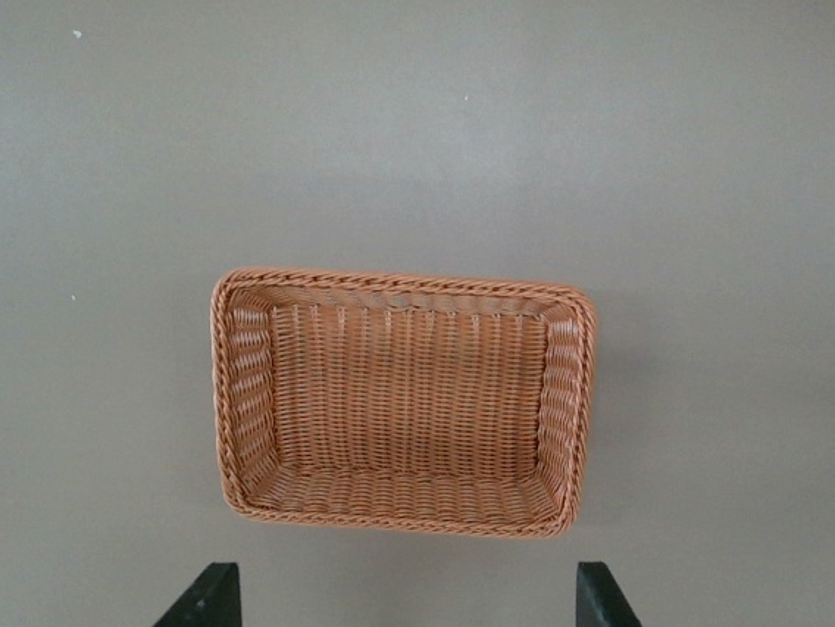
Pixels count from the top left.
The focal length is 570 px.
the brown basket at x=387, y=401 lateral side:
left
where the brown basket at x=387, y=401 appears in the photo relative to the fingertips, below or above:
above
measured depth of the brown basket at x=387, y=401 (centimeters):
58
